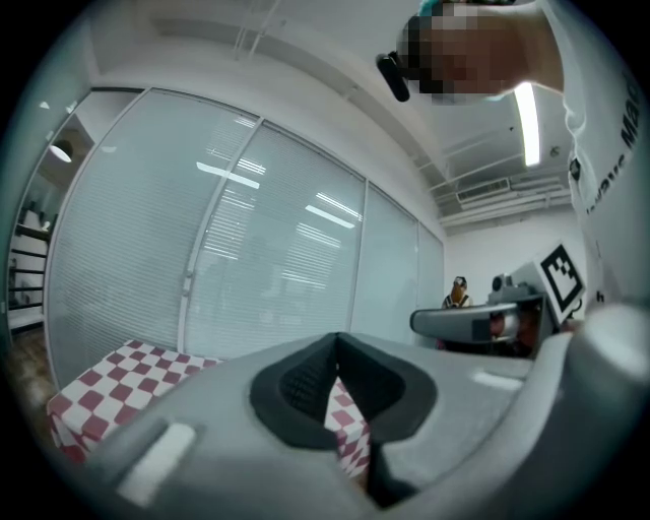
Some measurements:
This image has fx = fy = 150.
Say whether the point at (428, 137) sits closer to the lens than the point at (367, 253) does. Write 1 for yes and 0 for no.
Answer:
0
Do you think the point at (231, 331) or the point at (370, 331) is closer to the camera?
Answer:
For the point at (231, 331) versus the point at (370, 331), closer to the camera is the point at (231, 331).
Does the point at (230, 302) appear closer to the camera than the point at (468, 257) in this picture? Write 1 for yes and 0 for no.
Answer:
1
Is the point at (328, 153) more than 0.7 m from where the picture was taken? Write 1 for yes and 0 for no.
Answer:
1
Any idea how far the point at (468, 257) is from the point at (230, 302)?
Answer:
The direct distance between the point at (468, 257) and the point at (230, 302) works out to 3.31 m.
